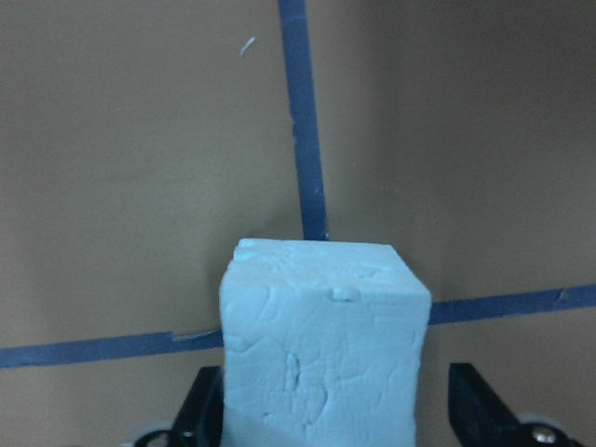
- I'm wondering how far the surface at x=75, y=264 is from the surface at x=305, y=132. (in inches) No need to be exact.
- I get 4 in.
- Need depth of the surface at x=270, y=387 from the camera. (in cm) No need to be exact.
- I'd say 12 cm.
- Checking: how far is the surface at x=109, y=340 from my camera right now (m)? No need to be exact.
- Its depth is about 0.18 m.
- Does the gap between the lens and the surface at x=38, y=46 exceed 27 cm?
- Nope
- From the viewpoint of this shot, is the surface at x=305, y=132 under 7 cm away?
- Nope
